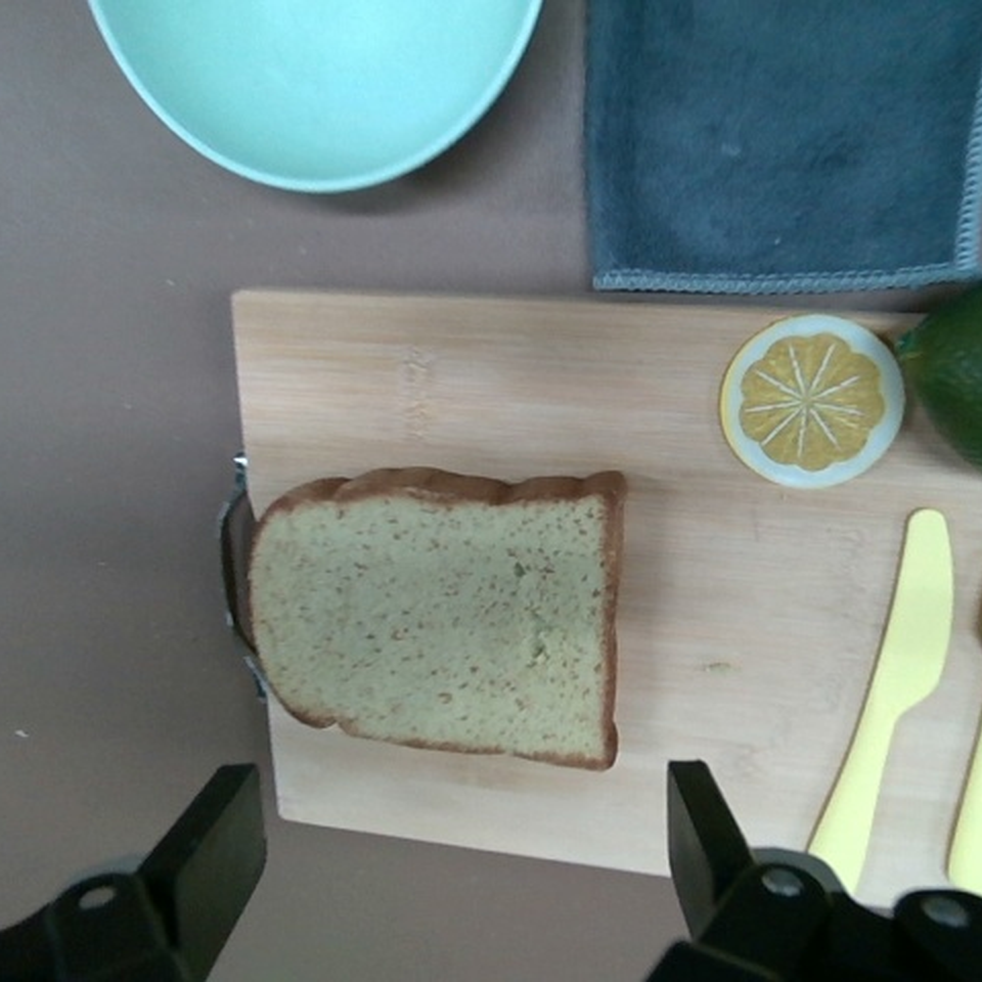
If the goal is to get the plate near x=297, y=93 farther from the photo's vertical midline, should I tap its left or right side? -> right
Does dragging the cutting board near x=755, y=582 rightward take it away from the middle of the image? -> yes
